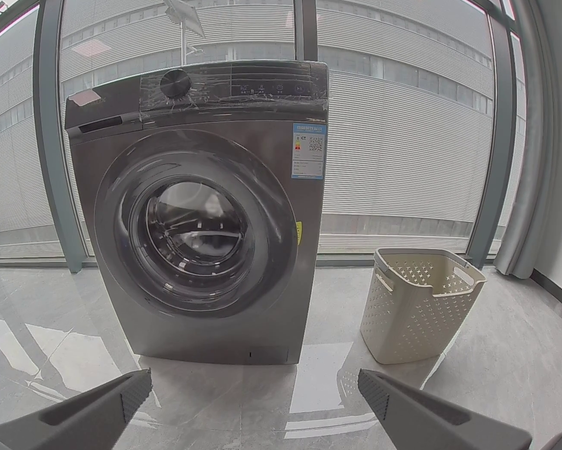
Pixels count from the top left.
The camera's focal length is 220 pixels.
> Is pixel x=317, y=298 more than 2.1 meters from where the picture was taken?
No
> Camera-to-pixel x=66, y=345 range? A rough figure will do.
0.57 meters
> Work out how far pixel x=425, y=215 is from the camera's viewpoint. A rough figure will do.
1.43 meters
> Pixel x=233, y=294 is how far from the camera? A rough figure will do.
0.55 meters
